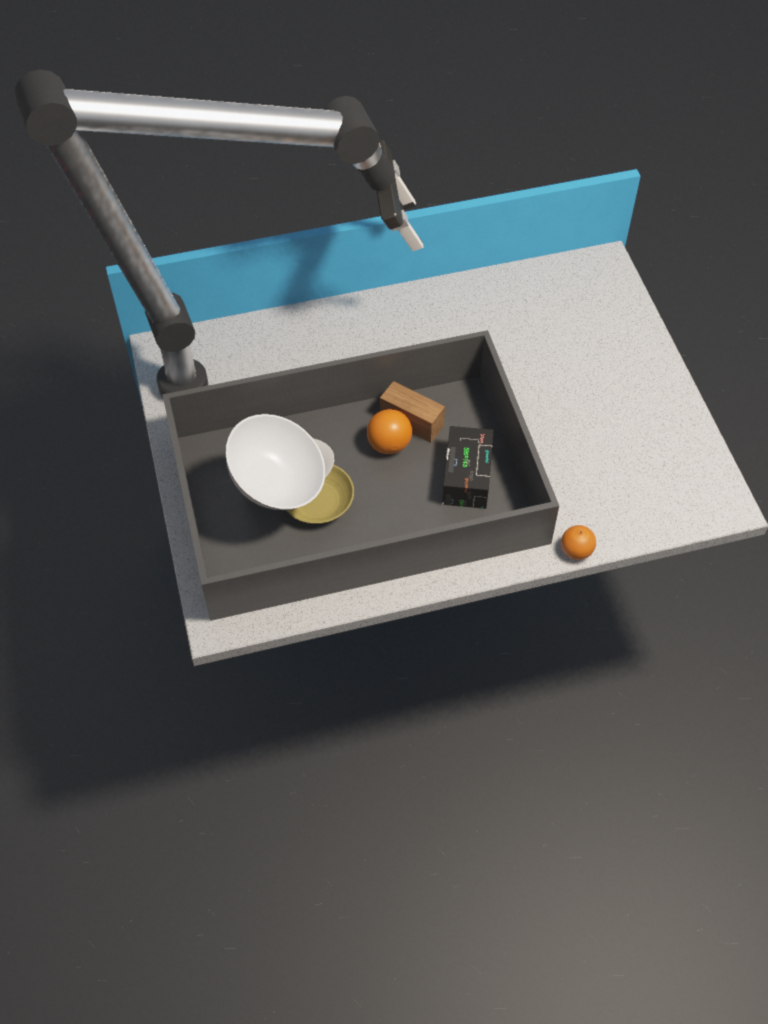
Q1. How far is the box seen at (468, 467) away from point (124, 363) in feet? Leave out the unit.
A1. 4.7

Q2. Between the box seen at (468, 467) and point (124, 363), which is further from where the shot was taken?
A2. point (124, 363)

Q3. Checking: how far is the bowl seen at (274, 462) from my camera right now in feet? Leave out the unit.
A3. 7.0

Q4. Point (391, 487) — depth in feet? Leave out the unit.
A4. 7.3

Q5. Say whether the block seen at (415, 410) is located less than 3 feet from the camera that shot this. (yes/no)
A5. No

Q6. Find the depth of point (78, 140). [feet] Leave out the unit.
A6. 5.9

